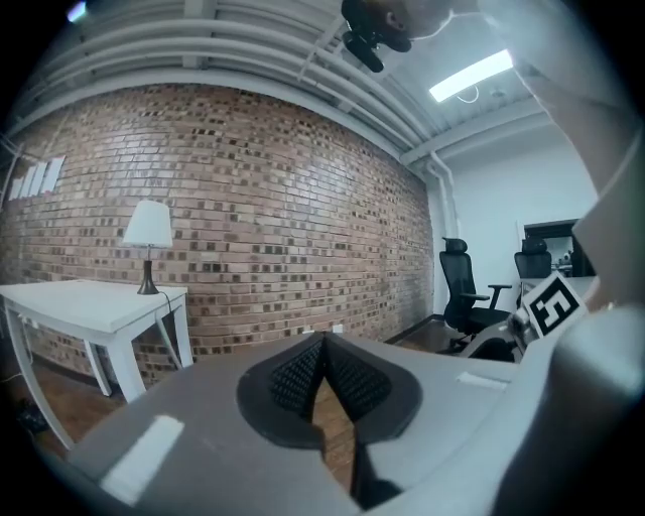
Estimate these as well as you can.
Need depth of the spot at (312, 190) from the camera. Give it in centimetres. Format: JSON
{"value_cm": 110.0}
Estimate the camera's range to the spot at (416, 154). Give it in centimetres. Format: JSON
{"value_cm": 168.8}
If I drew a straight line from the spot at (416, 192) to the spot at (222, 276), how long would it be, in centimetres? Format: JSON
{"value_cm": 267.4}
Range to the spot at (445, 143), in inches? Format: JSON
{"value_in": 52.9}
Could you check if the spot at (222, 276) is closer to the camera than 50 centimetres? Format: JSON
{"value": false}
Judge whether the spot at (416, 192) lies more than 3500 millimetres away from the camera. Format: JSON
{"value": false}
